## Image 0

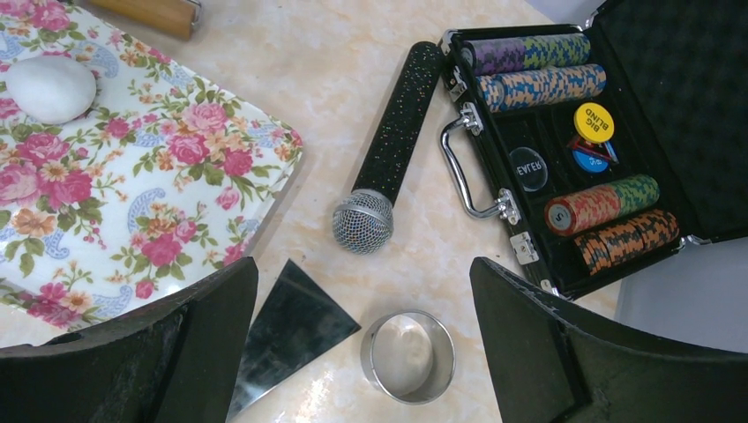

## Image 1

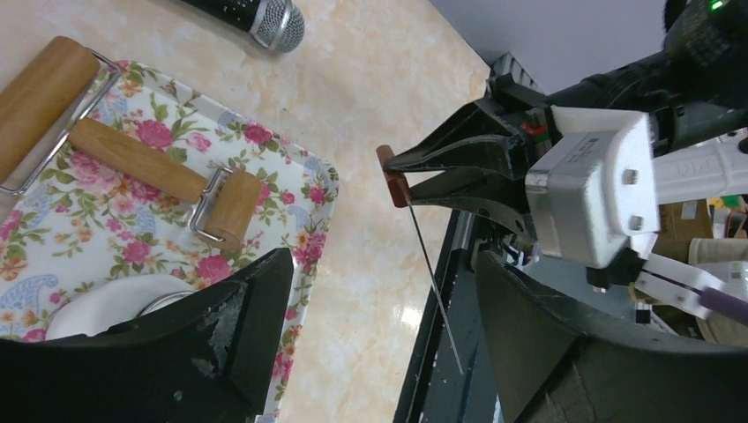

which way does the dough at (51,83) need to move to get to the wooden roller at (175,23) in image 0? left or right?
right
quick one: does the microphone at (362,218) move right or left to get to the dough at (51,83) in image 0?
left
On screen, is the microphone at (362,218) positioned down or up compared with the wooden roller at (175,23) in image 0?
down
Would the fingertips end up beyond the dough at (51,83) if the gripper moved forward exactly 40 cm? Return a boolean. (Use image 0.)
true
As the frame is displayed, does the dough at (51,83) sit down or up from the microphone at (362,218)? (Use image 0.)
up
